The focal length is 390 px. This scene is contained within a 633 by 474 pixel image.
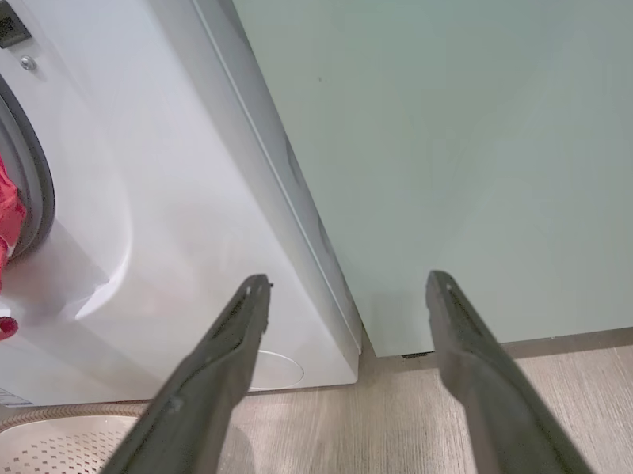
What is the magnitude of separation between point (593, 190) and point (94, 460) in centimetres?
62.4

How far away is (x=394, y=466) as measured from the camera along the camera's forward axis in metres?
0.442

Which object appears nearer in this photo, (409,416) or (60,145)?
(60,145)

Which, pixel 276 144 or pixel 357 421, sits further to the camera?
pixel 357 421

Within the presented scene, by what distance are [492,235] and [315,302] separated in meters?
0.174

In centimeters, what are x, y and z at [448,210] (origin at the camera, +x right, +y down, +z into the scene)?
(9.8, -1.9, 28.3)

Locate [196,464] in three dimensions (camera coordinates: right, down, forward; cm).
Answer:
(-1.9, 3.6, 6.3)

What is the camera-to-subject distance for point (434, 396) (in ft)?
1.581

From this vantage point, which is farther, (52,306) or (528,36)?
(52,306)

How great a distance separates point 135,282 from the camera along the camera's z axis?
1.198ft

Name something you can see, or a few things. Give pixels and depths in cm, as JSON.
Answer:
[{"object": "grey gasket", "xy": [8, 119], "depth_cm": 27.0}, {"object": "pale green cabinet", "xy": [551, 95], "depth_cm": 21.5}]

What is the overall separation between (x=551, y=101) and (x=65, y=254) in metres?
0.421

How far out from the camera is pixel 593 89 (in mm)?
211

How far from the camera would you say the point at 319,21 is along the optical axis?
0.646 feet

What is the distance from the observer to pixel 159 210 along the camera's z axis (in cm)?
29.5

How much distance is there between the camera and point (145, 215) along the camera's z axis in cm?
30.1

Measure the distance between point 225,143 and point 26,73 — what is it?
0.131m

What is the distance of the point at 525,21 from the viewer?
18.8 centimetres
